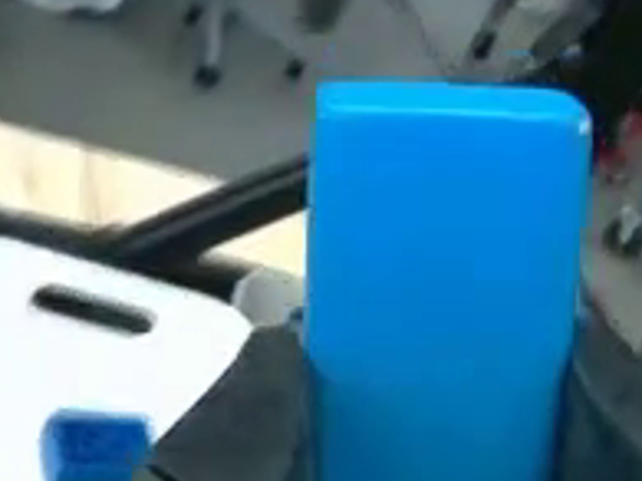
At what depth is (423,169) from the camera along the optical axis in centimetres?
9.1

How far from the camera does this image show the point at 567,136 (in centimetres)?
9.0

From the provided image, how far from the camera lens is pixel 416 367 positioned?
9.5cm

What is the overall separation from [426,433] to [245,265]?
543 millimetres

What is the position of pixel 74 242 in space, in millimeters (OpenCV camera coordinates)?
(-124, 0, 538)

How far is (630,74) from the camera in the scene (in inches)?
20.59

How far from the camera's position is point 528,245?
92mm

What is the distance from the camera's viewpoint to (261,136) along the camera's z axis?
2842 mm

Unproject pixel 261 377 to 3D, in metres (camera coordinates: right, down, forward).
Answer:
(-0.005, 0.012, 0.093)

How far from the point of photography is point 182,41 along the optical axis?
3093 millimetres

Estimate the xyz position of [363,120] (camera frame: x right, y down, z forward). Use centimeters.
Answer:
(0.4, -1.0, 8.9)

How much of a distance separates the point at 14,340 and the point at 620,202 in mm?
3066

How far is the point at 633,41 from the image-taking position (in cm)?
51.3

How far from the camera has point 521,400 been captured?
96 mm
